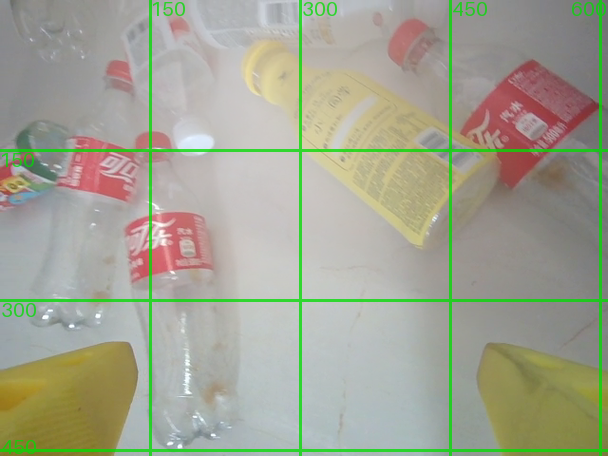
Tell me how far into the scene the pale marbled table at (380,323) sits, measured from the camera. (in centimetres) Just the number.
26.4
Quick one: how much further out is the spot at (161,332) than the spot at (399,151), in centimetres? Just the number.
6.3
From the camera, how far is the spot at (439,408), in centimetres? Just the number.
24.2
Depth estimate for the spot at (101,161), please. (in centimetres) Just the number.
31.3
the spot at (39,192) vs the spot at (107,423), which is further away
spot at (39,192)
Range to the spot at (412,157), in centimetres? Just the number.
20.1
